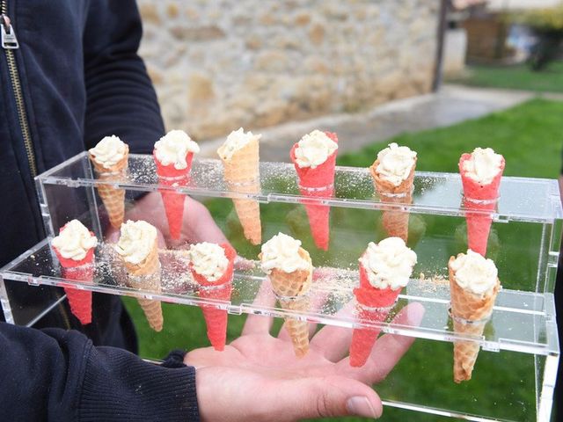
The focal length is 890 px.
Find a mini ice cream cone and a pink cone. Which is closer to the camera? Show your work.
Mini ice cream cone: at (468, 323), depth: about 53.7 cm
Pink cone: at (318, 190), depth: about 61.2 cm
Depths: 53.7 < 61.2
Closer to the camera: mini ice cream cone
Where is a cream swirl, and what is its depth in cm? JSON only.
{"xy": [389, 263], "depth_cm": 54.5}
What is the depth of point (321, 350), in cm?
58.0
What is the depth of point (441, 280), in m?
0.58
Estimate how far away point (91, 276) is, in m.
0.61
